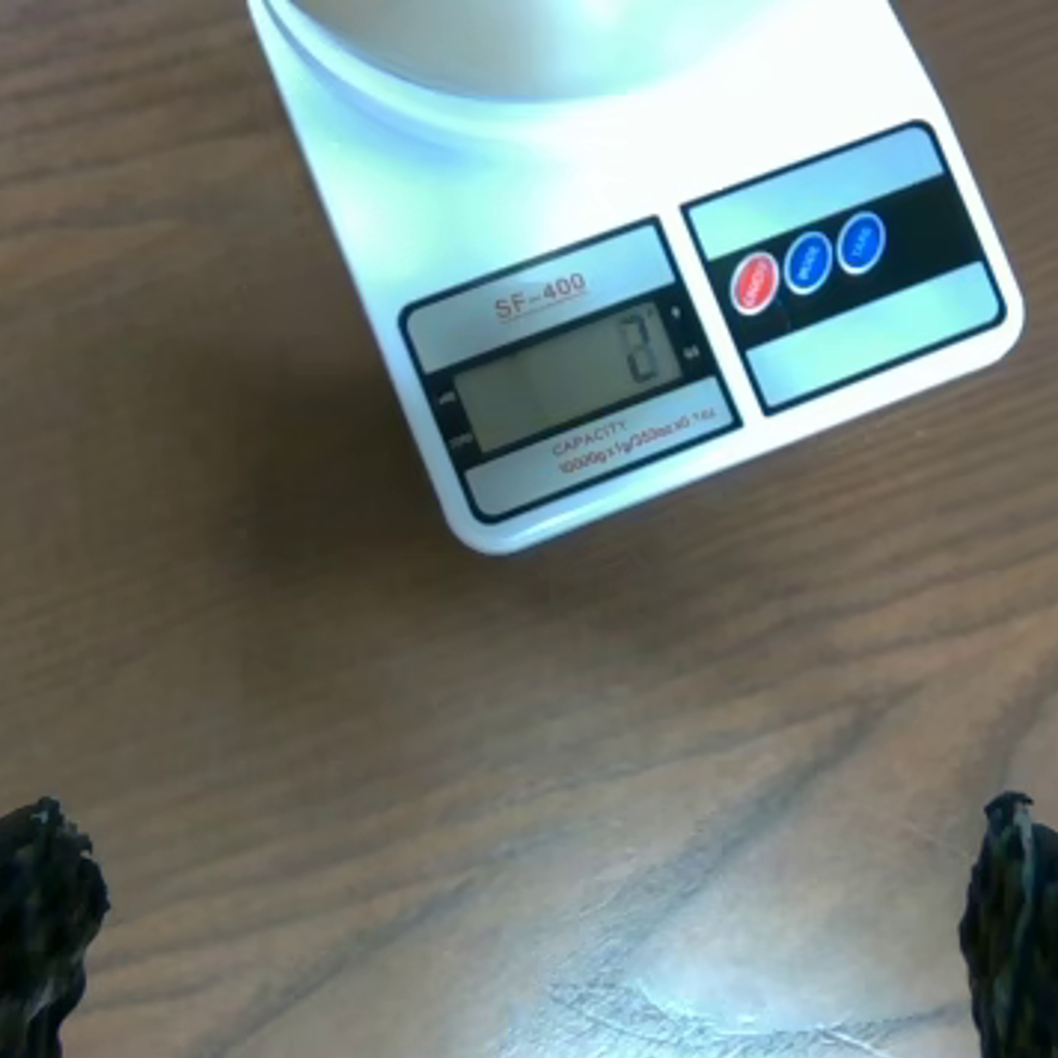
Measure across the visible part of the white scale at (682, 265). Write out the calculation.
True size ~ 14.9 cm
Edges: (359, 286), (918, 69)
Apparent size = sqrt((918 - 359)**2 + (286 - 69)**2) = 600 px
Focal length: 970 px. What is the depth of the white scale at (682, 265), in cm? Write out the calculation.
Depth = focal length * true size / apparent size = 970 * 14.9 / 600 = 24.1 cm
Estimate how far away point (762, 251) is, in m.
0.233
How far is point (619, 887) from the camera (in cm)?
22.4
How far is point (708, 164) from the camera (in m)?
0.234
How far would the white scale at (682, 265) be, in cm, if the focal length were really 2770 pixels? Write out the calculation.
Depth = focal length * true size / apparent size = 2770 * 14.9 / 600 = 68.8 cm
